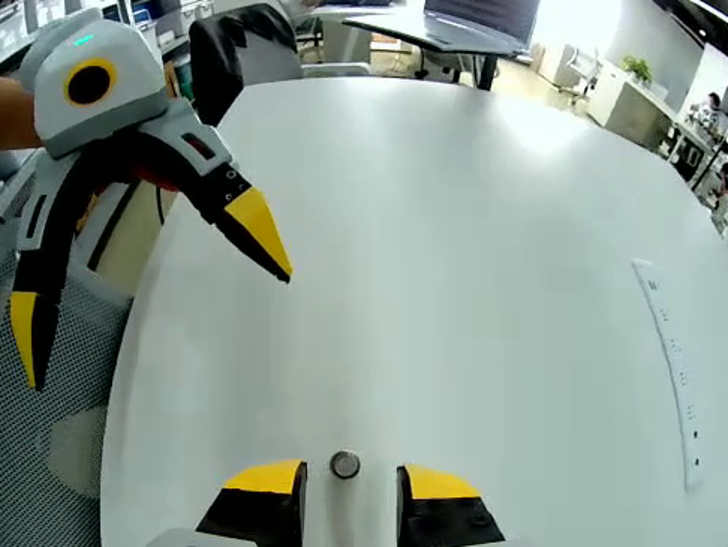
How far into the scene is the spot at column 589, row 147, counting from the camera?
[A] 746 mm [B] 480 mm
[B]

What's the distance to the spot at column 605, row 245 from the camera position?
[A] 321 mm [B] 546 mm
[A]

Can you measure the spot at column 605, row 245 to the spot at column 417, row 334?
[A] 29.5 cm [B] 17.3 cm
[A]

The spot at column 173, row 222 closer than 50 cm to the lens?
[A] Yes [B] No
[A]

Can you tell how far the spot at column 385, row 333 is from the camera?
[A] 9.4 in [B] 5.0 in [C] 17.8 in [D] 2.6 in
[A]

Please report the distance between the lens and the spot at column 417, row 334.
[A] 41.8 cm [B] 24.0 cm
[B]

